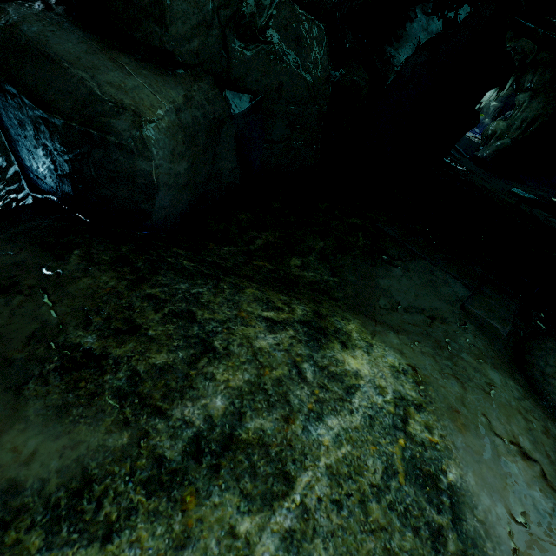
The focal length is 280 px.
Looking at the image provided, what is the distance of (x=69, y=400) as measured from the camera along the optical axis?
1.66m

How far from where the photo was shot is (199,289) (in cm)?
264

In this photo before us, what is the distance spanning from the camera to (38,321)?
6.59ft

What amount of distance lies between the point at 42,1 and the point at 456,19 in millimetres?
8005

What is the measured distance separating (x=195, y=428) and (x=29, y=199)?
3271mm

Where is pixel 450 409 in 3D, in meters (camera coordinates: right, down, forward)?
(1.42, 1.08, 2.29)

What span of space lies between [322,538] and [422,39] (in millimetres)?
8910

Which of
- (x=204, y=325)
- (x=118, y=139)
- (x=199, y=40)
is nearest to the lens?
(x=204, y=325)

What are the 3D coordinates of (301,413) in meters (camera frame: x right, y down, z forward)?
(0.16, 0.93, 1.91)

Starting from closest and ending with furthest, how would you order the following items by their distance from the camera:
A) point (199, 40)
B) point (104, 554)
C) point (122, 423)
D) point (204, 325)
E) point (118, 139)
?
point (104, 554)
point (122, 423)
point (204, 325)
point (118, 139)
point (199, 40)

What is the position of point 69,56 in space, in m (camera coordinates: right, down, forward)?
(-1.89, -2.02, 2.53)

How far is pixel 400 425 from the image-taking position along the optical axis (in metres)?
2.05

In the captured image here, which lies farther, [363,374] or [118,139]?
[118,139]

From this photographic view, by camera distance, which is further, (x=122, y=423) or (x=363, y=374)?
(x=363, y=374)

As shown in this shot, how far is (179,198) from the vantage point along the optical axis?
3430mm

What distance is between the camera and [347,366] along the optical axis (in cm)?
232

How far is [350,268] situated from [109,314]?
3.04 metres

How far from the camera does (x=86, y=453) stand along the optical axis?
1.49m

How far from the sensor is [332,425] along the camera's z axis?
1900mm

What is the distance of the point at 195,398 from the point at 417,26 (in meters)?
8.68

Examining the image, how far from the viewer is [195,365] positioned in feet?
6.55

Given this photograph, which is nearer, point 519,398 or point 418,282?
point 519,398

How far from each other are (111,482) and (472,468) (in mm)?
2297
